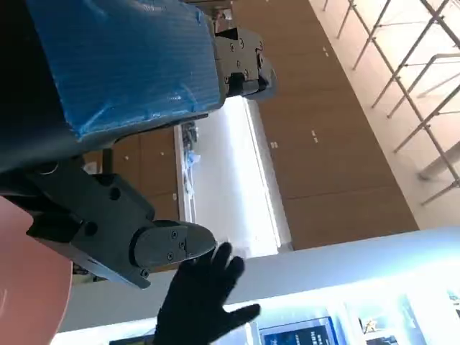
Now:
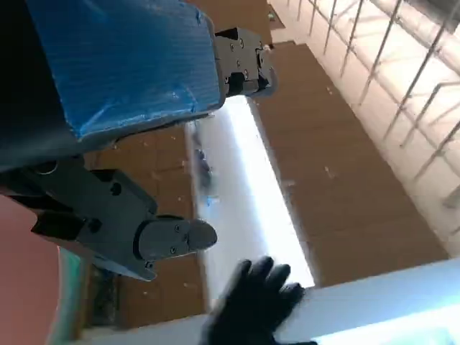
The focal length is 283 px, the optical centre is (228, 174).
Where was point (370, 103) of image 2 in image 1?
[364, 69]
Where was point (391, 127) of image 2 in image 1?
[381, 96]
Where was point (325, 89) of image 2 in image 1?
[322, 49]
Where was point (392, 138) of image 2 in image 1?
[380, 107]
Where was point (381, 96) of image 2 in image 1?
[376, 62]
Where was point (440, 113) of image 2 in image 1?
[432, 85]
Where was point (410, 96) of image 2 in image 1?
[406, 65]
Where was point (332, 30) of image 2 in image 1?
out of view
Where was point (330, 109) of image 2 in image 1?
[323, 71]
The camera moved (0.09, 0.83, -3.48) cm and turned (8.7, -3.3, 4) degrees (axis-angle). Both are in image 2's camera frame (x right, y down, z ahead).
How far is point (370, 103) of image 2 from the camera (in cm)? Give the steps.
Same point in image 1: (364, 69)
Lens distortion: small
Corrected for the turn = (364, 69) rotated by (-8.7, 3.3, -4) degrees = (372, 104)
Shift in x = 372 - 370 = 2 px, too small to triangulate
Estimated depth: about 306.7 cm
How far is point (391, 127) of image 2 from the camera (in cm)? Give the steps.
Same point in image 1: (381, 96)
Lens distortion: small
Corrected for the turn = (381, 96) rotated by (-8.7, 3.3, -4) degrees = (393, 128)
Shift in x = 393 - 391 = 2 px, too small to triangulate
Estimated depth: about 284.6 cm
